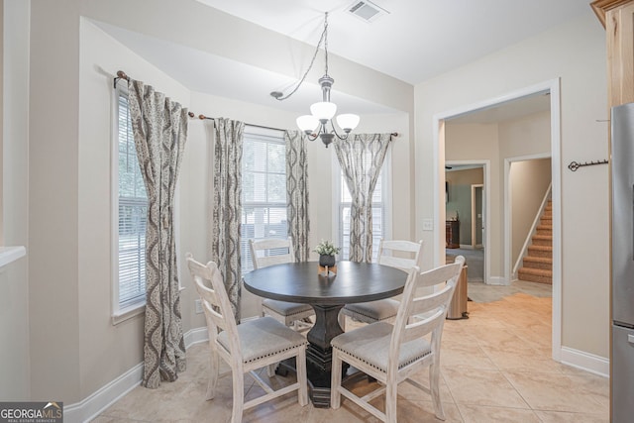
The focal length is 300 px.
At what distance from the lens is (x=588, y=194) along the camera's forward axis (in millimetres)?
2346

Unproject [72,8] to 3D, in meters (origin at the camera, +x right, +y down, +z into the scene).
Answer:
(-1.46, -1.21, 1.78)

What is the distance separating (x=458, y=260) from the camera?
1.74m

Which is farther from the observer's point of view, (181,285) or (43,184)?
(181,285)

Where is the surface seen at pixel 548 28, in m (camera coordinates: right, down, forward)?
(1.99, -1.58, 2.57)

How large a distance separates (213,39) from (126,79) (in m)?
0.71

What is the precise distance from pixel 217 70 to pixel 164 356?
7.64 ft

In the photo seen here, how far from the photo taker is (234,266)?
299cm

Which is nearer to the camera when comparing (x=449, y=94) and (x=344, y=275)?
(x=344, y=275)

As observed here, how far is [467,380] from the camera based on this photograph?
2209 millimetres

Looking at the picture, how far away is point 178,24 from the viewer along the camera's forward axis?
217cm

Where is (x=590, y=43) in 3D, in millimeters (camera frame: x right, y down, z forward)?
(2150, -1322, 2340)

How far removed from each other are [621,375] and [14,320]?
301 centimetres

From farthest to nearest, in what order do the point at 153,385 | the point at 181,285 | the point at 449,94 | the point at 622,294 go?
1. the point at 449,94
2. the point at 181,285
3. the point at 153,385
4. the point at 622,294

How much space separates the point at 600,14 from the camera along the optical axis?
1.60 meters

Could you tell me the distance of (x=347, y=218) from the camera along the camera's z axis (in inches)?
149

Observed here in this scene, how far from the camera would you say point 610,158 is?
1.44 m

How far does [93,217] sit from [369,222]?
2660 mm

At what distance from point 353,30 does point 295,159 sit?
4.61 feet

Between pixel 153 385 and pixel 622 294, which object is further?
pixel 153 385

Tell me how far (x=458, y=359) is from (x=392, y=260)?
38.6 inches

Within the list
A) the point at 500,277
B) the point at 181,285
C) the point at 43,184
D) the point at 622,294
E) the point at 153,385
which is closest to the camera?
the point at 622,294

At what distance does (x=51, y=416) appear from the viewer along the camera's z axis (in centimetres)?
170
